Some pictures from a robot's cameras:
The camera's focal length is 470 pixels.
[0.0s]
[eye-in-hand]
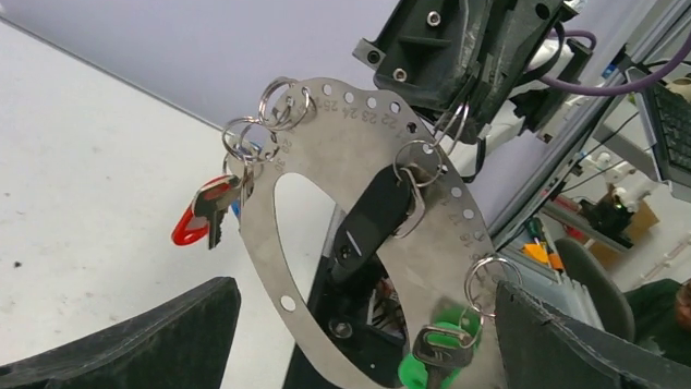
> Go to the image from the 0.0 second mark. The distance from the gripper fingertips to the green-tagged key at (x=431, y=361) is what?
2.6 inches, roughly.
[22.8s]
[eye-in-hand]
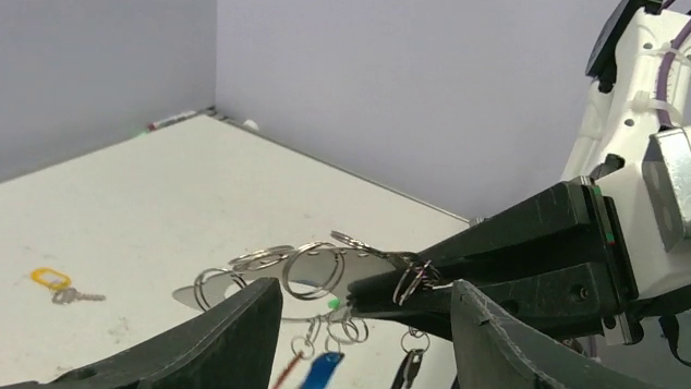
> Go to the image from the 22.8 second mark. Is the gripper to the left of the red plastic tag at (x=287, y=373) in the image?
no
